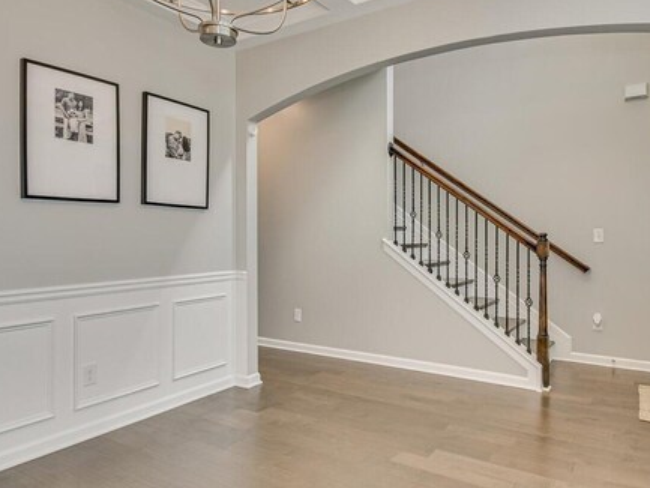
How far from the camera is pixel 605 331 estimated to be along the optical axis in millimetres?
4326

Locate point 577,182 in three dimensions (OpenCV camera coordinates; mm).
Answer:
(2253, -549, 4436)

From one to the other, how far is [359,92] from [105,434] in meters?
3.36

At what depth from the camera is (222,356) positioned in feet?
12.9

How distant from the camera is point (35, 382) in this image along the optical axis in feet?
9.11

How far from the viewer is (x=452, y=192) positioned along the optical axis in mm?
4192

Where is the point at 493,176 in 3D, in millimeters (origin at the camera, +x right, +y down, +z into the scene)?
(1632, -654, 4854)

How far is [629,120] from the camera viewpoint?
418 centimetres

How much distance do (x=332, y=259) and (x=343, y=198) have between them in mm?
570

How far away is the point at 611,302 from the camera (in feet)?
14.1

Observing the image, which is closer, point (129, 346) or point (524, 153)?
point (129, 346)

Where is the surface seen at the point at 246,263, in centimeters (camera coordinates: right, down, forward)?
(-59, 15, 395)

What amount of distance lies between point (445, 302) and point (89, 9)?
3178mm

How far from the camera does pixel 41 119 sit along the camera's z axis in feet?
9.03

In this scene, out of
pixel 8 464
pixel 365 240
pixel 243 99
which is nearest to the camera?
pixel 8 464

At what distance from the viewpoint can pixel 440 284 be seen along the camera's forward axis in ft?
13.6

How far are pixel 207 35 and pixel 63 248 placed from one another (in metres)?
1.76

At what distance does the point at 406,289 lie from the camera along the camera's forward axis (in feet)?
14.2

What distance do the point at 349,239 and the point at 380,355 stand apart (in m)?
1.07

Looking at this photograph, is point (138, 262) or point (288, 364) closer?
point (138, 262)

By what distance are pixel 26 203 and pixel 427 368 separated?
10.1 ft

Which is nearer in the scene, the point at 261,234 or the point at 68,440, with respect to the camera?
the point at 68,440

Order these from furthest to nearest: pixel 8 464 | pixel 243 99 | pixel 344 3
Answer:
pixel 243 99 > pixel 344 3 > pixel 8 464
